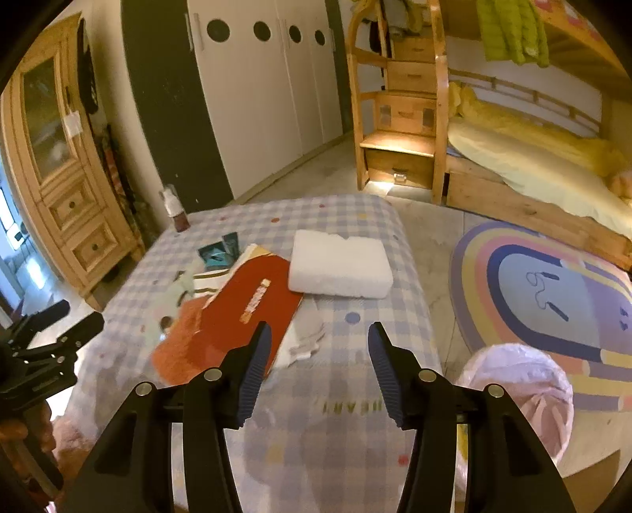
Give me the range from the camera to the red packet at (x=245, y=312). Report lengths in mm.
The depth is 215 mm.
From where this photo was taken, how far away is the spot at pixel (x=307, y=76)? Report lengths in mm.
Estimated at 1479 mm.
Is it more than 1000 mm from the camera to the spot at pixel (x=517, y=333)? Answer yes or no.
no
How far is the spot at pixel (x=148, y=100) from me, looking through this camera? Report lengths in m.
The depth is 0.661 m.
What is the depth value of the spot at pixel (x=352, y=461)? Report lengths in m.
Somewhere near 0.134 m.
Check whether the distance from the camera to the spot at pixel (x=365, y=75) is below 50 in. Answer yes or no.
no
